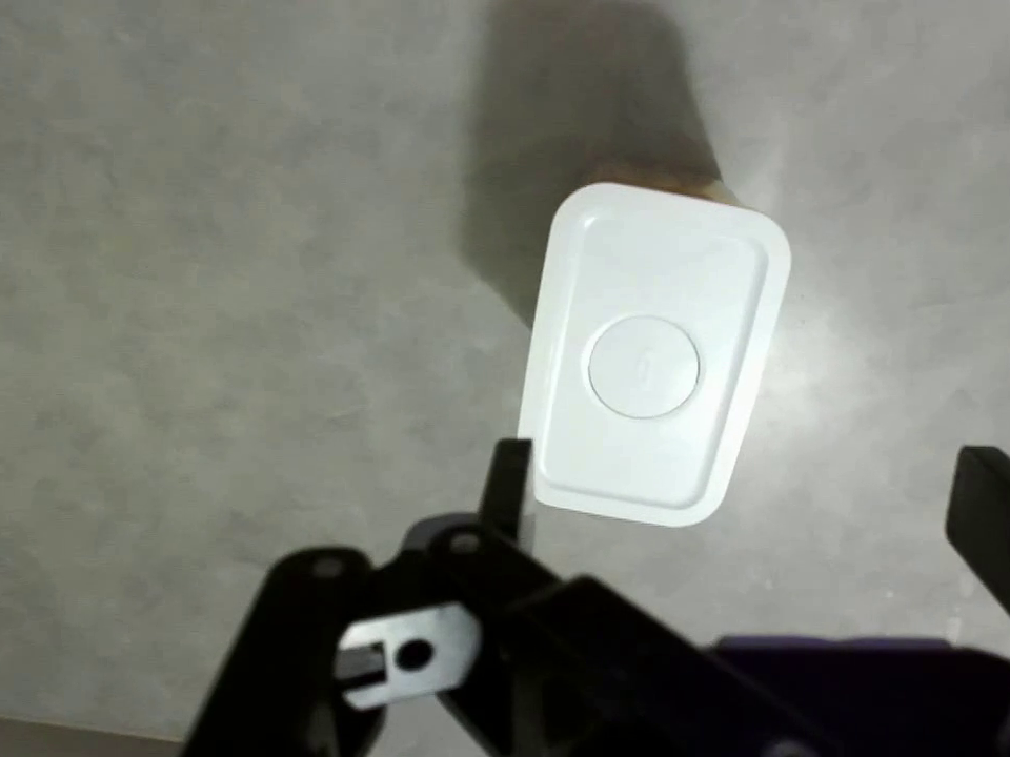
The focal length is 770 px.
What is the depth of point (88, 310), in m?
0.528
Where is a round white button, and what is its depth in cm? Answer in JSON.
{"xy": [642, 361], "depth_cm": 35.5}
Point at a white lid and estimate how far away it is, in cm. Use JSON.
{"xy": [666, 271], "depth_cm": 33.6}
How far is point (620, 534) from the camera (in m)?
0.585
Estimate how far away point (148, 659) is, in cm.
65.0
